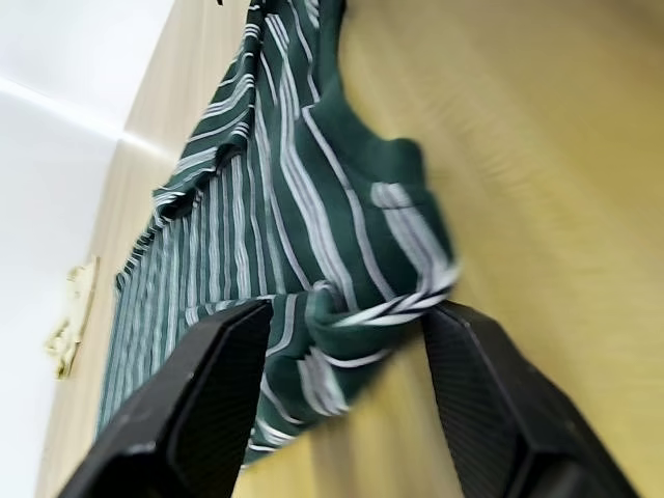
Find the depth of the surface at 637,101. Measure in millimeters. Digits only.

81

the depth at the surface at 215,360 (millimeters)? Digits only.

64

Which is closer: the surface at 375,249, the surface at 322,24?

surface at 375,249

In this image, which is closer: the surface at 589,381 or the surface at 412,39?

surface at 589,381

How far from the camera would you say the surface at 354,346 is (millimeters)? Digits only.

97

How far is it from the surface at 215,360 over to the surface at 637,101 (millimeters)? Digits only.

122

